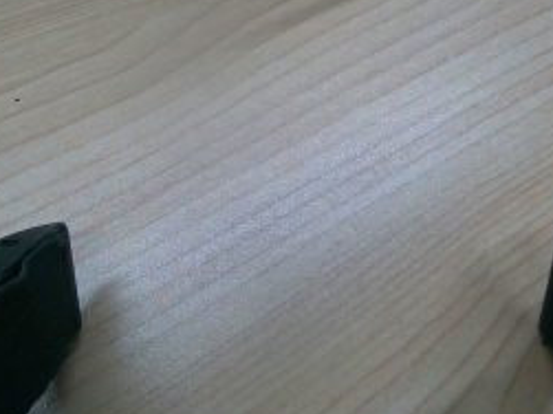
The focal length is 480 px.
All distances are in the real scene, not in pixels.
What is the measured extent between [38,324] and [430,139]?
9.5 cm

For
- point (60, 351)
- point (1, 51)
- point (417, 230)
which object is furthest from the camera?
point (1, 51)

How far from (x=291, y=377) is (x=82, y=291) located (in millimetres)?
47

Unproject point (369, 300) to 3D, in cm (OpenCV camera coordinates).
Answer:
(1.9, 2.0, 10.0)

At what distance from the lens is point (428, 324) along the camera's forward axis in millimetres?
98

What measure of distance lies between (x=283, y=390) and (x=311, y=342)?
11 mm

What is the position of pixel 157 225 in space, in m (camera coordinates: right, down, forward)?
(-0.027, 0.004, 0.106)

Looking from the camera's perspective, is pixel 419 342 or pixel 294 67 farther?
pixel 294 67

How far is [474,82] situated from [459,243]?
0.047 m

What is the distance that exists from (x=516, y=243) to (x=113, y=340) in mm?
89

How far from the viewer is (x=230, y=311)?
0.321 ft

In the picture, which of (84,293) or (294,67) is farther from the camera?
(294,67)

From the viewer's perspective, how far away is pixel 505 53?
13.3 centimetres

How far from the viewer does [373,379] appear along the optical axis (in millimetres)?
93

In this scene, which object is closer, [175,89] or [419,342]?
[419,342]

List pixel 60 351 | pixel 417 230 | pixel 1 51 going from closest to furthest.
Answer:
1. pixel 60 351
2. pixel 417 230
3. pixel 1 51

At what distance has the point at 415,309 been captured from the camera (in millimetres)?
100

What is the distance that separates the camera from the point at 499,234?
0.108 meters

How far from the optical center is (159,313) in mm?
97

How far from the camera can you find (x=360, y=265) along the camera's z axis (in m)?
0.103

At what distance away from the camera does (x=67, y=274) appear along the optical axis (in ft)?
0.264

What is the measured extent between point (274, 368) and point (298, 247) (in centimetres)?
2.6

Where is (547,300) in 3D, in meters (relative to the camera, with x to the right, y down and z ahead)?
(0.050, 0.018, 0.090)
